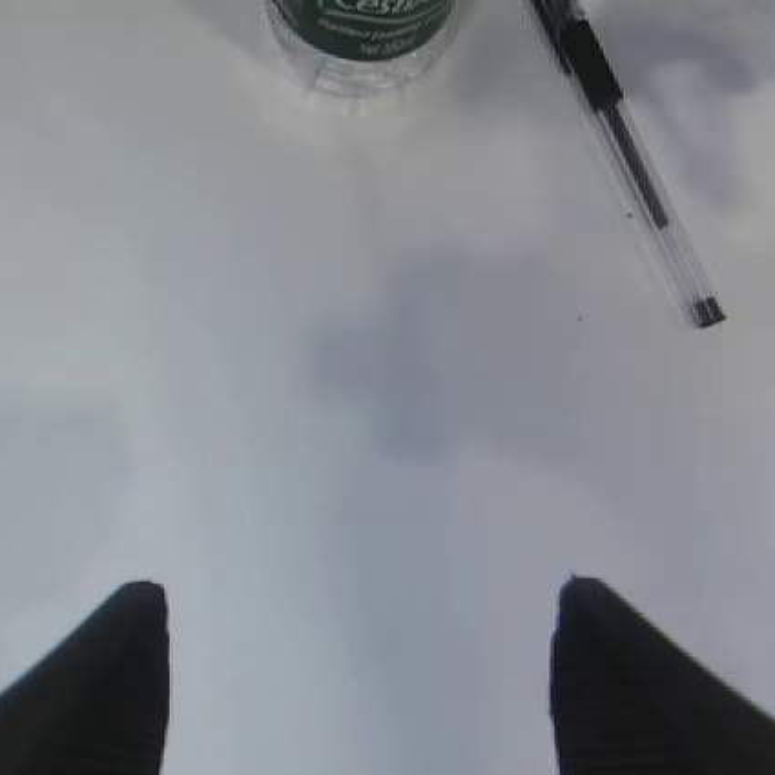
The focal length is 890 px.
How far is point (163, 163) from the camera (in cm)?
29.5
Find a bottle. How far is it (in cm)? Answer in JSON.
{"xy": [349, 46], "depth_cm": 26.5}
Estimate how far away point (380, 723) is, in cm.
27.5
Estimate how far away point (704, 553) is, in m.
0.29
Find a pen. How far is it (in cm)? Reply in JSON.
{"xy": [571, 37], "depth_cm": 30.4}
